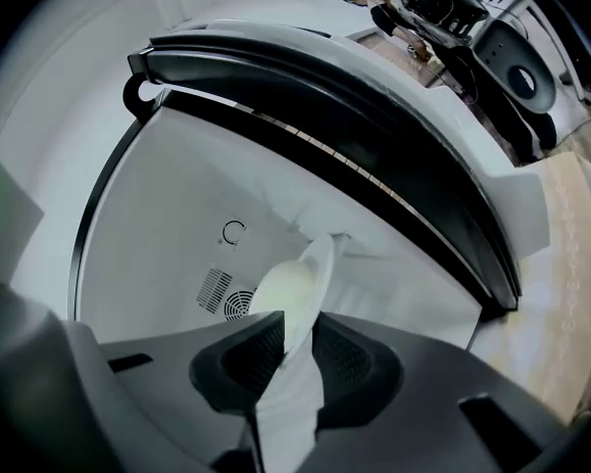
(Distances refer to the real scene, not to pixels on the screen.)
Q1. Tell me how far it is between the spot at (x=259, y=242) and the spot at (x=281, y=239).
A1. They're about 1.6 inches apart.

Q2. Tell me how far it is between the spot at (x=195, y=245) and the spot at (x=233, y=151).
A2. They're about 9.4 inches apart.

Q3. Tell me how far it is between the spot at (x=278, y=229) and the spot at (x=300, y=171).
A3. They're about 7.8 inches apart.

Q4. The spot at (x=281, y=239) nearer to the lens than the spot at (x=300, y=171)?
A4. no

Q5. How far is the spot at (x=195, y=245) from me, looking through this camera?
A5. Its depth is about 10.5 inches.

